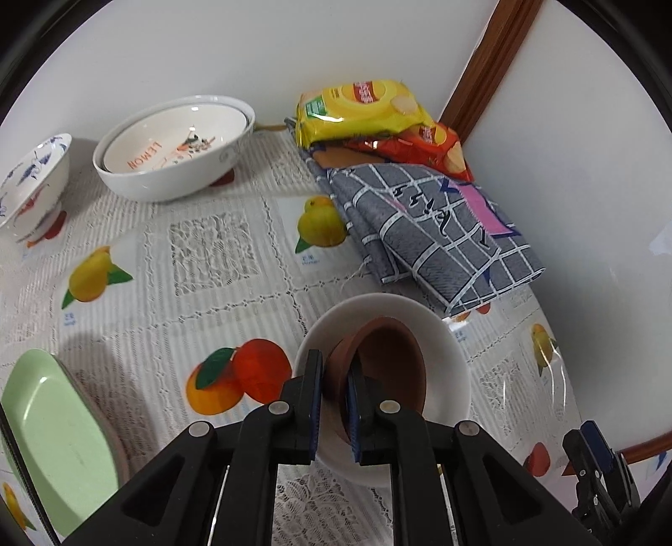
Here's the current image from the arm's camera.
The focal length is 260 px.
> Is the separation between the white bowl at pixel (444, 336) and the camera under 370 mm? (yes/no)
yes
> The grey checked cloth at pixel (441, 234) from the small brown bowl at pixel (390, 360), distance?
Between the grey checked cloth at pixel (441, 234) and the small brown bowl at pixel (390, 360), the distance is 186 mm.
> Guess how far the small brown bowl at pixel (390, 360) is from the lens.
The depth at the small brown bowl at pixel (390, 360) is 130 mm.
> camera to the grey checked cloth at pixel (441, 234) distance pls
The distance between the lens and the grey checked cloth at pixel (441, 234) is 260 mm.
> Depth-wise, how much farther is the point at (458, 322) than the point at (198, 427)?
The additional distance from the camera to the point at (458, 322), beyond the point at (198, 427), is 185 mm.
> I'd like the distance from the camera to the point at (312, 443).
Measured from the camera, the point at (312, 443) is 67 mm away.
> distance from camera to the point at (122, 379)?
Along the camera's viewing axis, the point at (122, 379) is 143 mm out.
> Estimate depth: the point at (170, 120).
From the lens, the point at (170, 120) is about 239 mm away.
